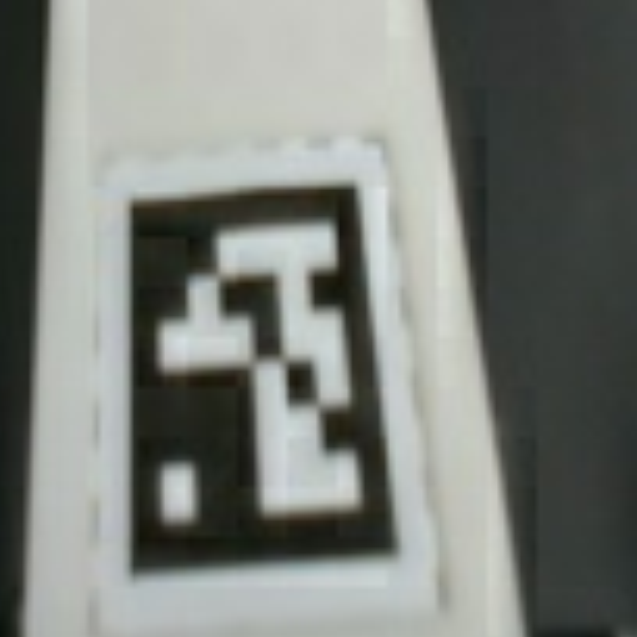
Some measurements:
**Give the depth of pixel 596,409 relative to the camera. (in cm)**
~18.3cm

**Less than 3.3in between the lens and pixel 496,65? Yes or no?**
no

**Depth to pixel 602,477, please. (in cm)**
~18.2cm

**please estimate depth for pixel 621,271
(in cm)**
~18.6cm

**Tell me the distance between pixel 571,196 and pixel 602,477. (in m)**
~0.029m

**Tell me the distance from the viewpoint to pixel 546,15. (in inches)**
~7.5in

